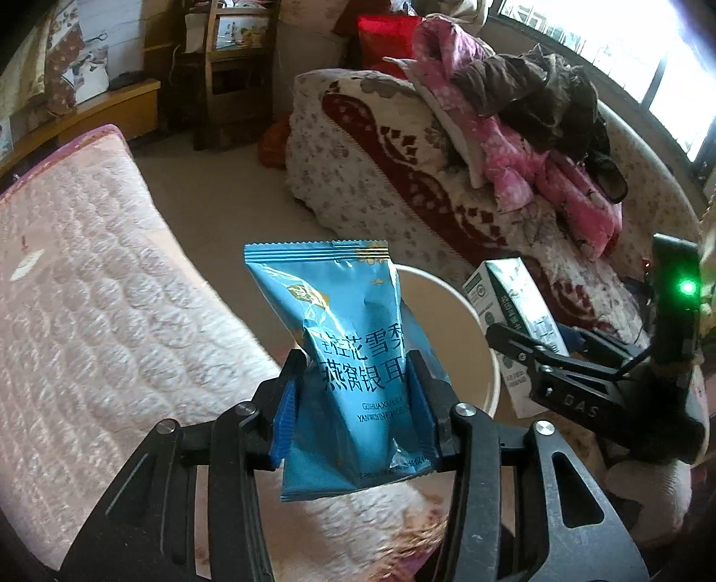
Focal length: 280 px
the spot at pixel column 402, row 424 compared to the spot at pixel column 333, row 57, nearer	the spot at pixel column 402, row 424
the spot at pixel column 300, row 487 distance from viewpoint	81mm
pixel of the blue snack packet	column 354, row 358
